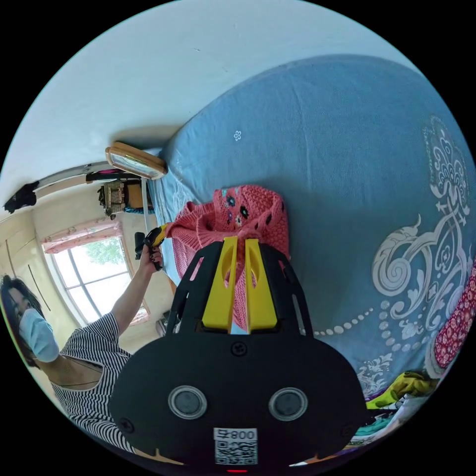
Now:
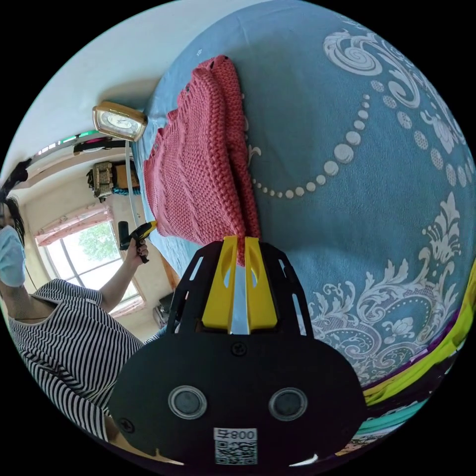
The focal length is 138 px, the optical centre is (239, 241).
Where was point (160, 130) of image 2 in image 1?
[189, 205]
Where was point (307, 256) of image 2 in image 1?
hidden
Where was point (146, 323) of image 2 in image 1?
[148, 334]
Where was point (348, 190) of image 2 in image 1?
[334, 342]
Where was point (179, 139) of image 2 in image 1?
hidden
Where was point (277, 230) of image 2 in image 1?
hidden
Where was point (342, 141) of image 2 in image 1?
[341, 325]
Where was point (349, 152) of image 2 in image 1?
[341, 330]
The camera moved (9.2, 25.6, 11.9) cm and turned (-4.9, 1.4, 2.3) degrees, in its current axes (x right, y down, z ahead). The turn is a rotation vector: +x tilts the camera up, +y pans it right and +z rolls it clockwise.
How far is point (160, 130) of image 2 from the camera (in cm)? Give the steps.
Match in image 1: (189, 205)
Lens distortion: too large to triangulate
Depth ≈ 39.1 cm
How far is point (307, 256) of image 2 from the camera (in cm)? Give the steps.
Match in image 1: hidden, so can't triangulate
Depth ≈ 18.7 cm
